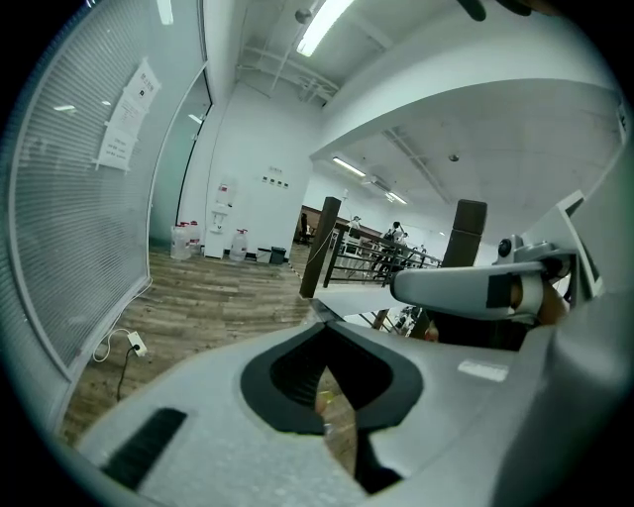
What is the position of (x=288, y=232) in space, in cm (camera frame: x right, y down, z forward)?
(-65.4, -35.6, 299.0)

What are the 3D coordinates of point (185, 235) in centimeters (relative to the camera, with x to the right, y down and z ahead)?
(-200.1, -21.5, 177.3)

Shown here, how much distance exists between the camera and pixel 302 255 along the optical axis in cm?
412.1

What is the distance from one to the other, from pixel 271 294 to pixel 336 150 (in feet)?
7.771

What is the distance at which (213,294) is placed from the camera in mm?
1353

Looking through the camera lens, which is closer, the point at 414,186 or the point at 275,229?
the point at 275,229

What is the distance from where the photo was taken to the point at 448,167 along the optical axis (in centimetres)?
308.5

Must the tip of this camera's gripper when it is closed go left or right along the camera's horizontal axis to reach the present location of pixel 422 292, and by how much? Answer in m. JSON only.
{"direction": "right", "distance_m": 0.060}

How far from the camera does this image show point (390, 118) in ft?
3.686

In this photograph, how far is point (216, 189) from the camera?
6.982 feet

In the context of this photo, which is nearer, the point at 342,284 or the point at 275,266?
the point at 342,284

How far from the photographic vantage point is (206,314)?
3.469 feet

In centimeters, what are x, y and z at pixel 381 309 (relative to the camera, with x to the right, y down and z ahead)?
(127.0, 125.2, 288.6)

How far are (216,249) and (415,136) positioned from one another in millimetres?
4683

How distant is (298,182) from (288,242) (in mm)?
1214

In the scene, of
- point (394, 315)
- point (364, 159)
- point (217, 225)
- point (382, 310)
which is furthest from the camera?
point (364, 159)

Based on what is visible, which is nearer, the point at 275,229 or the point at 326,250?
the point at 326,250

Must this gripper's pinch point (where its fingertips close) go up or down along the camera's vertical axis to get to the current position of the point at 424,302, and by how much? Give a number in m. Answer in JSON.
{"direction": "up", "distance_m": 0.018}

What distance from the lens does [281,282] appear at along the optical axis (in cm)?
215.4

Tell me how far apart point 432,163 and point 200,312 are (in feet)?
18.336

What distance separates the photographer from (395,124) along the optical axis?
1.182 m

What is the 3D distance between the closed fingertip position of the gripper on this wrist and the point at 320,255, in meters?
1.731

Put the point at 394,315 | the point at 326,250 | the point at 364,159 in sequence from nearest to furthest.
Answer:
1. the point at 326,250
2. the point at 394,315
3. the point at 364,159

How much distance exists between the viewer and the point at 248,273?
6.883ft

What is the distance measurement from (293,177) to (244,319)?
254.4 cm

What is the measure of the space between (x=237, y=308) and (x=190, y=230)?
5.216 ft

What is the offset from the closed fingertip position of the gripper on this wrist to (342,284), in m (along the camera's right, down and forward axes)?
(0.344, 0.529, 2.326)
